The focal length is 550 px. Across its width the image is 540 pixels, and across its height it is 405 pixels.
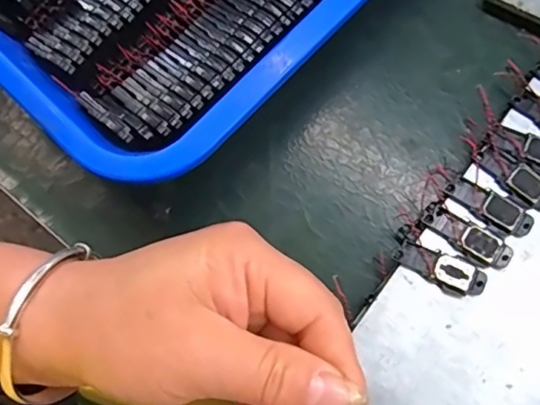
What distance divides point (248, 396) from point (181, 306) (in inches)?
1.40

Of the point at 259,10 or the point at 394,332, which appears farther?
the point at 259,10

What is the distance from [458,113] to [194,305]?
17.5 cm

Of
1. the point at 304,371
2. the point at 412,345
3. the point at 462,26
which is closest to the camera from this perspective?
the point at 304,371

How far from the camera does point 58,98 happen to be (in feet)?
0.83

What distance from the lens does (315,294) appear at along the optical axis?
0.19m

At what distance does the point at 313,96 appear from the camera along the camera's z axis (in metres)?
0.28

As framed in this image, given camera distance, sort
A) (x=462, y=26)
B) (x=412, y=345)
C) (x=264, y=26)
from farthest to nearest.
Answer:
(x=462, y=26)
(x=264, y=26)
(x=412, y=345)

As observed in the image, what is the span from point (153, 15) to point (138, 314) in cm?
16.1

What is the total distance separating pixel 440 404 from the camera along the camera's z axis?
0.23m

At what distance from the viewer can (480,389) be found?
0.23 metres

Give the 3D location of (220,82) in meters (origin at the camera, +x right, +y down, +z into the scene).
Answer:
(-0.023, -0.055, 0.250)

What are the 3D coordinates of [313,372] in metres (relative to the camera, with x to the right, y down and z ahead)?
(0.014, 0.055, 0.179)

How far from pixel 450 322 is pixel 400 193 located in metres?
0.07

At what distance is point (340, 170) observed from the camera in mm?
272

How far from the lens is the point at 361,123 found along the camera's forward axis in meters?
0.28

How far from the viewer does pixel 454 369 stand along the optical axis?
0.760 feet

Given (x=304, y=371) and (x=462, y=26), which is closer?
(x=304, y=371)

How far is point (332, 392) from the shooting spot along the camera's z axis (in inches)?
6.98

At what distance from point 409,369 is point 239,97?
0.14m

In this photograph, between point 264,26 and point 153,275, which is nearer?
point 153,275

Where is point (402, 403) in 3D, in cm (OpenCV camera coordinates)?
(5.5, 8.3, 22.9)

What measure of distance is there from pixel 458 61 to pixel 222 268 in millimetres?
181
